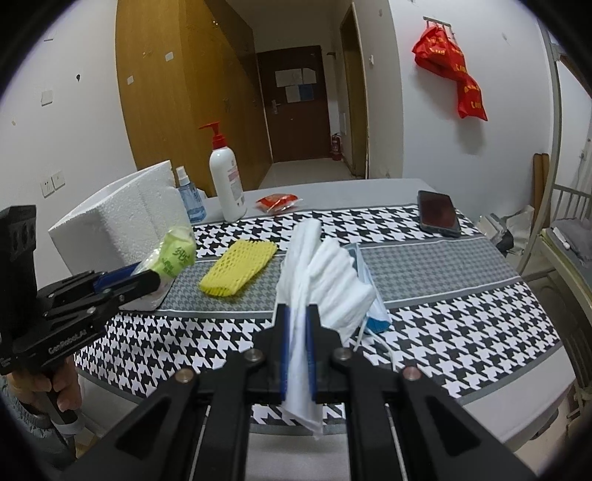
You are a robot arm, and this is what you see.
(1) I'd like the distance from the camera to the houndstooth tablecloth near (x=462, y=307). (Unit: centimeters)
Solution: 20.4
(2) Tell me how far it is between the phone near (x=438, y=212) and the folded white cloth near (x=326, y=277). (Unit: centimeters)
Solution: 33.4
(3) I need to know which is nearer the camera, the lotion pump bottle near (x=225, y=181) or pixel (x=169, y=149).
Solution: lotion pump bottle near (x=225, y=181)
